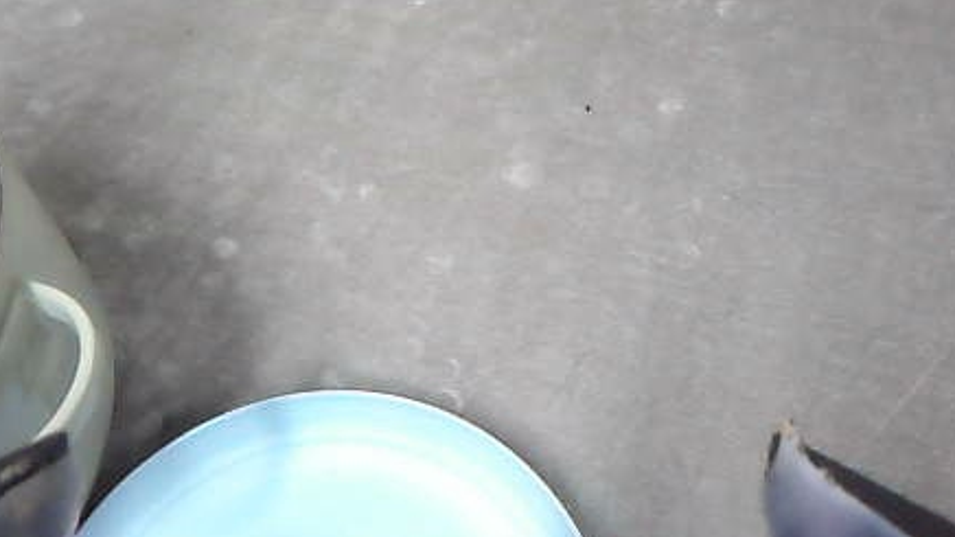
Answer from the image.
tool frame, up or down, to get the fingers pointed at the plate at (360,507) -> Down.
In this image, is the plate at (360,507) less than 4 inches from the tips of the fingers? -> No.
